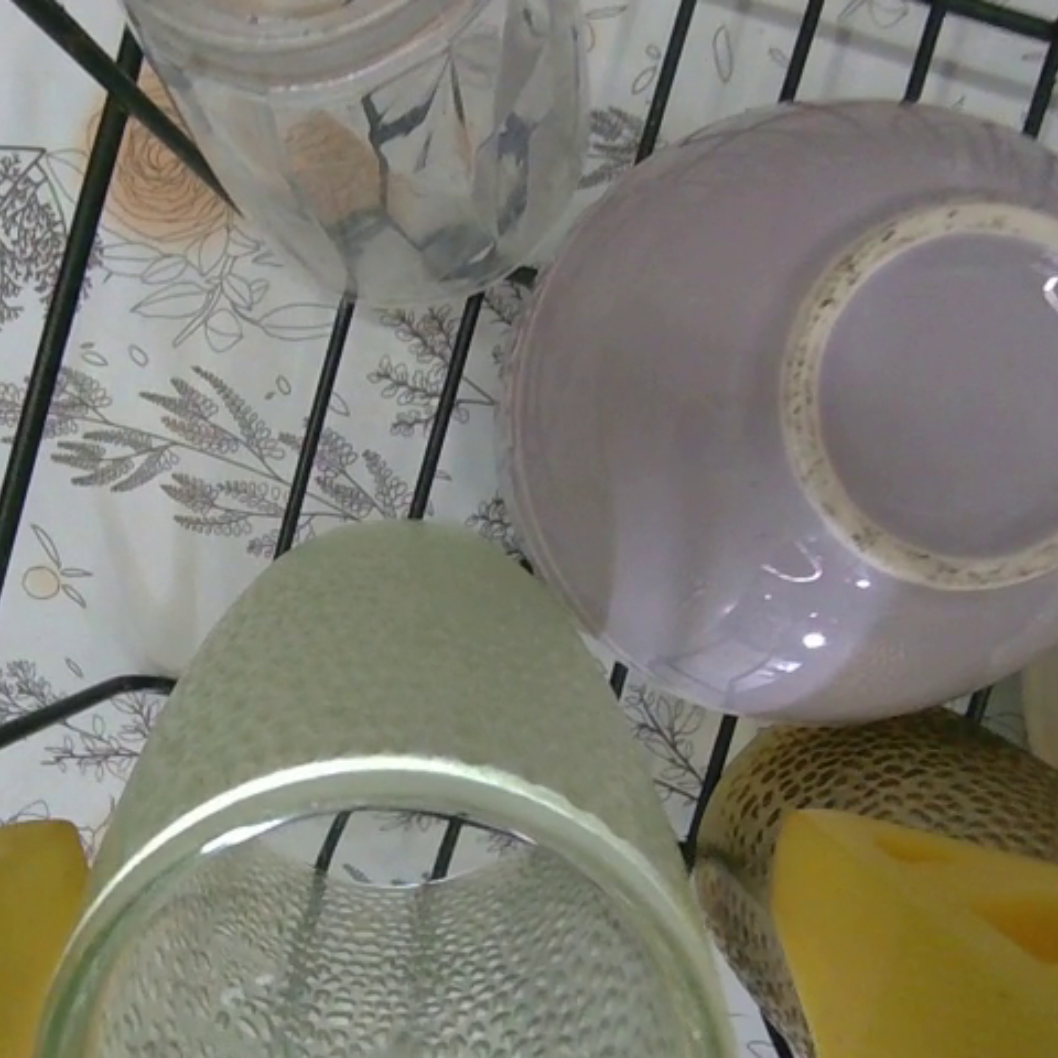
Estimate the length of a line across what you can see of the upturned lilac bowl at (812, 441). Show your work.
Actual span: about 9.7 cm
Opposite edges: (808, 102), (808, 721)
Apparent span = 721 - 102 = 619 px
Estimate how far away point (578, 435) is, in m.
0.137
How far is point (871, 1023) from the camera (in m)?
0.075
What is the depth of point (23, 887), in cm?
7.9
